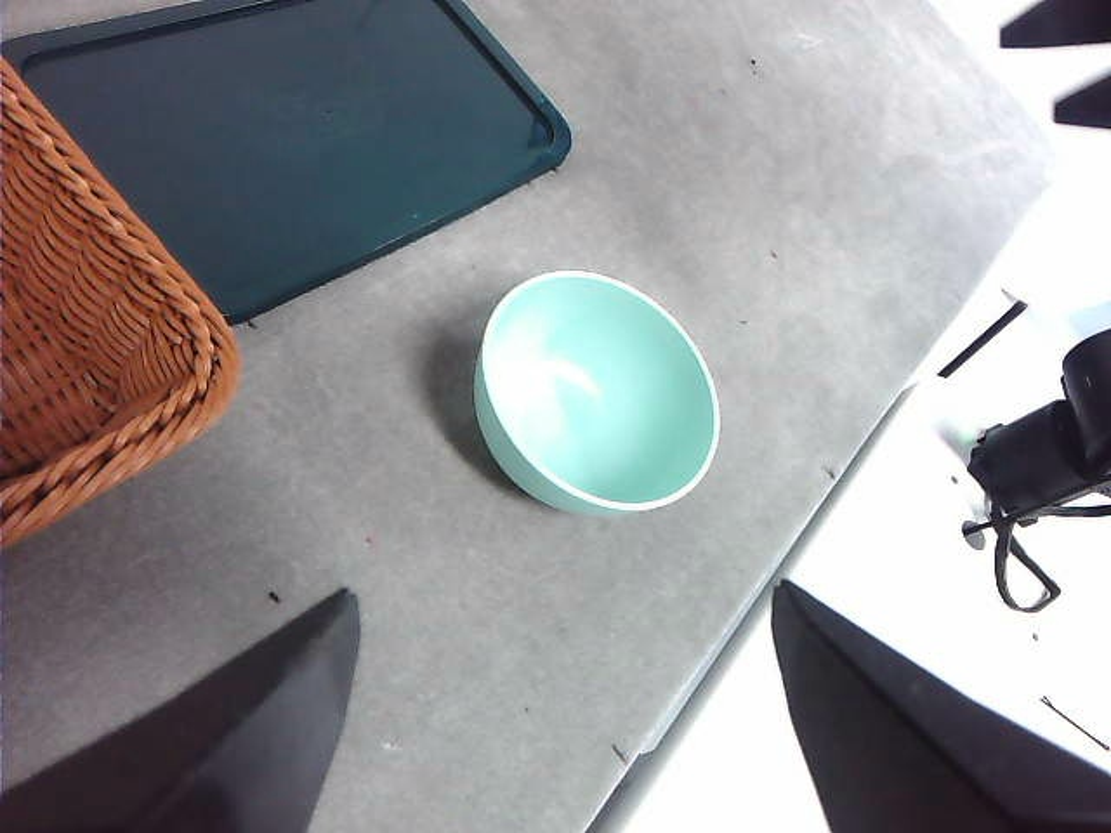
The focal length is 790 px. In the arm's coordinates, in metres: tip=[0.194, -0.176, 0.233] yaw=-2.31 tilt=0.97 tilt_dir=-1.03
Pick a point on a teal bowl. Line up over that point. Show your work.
Teal bowl: at (599, 391)
Where the gripper would land: (353, 784)
Offset right in the picture: about 0.100 m
Offset up in the picture: about 0.193 m
Picture right, in the arm's axes = (cos(yaw), sin(yaw)) = (cos(-2.31), sin(-2.31)) = (-0.674, -0.739)
Picture up, in the arm's axes = (-sin(yaw), cos(yaw)) = (0.739, -0.674)
Move = offset right * picture right + offset up * picture up = 0.100 * (-0.674, -0.739) + 0.193 * (0.739, -0.674) = (0.075, -0.204) m
New position = tip + move = (0.194, -0.176) + (0.075, -0.204) = (0.269, -0.380) m
Distance to move = sqrt(0.075^2 + (-0.204)^2) = 0.217 m
Lined up before the move (within 0.02 m)? 0.217 >= 0.02, so no
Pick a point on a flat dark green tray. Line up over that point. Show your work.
Flat dark green tray: at (297, 131)
Where the gripper would land: (353, 784)
Offset right in the picture: about -0.073 m
Offset up in the picture: about 0.298 m
Picture right, in the arm's axes = (cos(yaw), sin(yaw)) = (cos(-2.31), sin(-2.31)) = (-0.674, -0.739)
Picture up, in the arm's axes = (-sin(yaw), cos(yaw)) = (0.739, -0.674)
Move = offset right * picture right + offset up * picture up = -0.073 * (-0.674, -0.739) + 0.298 * (0.739, -0.674) = (0.269, -0.147) m
New position = tip + move = (0.194, -0.176) + (0.269, -0.147) = (0.463, -0.323) m
Distance to move = sqrt(0.269^2 + (-0.147)^2) = 0.307 m
Lined up before the move (within 0.02 m)? 0.307 >= 0.02, so no
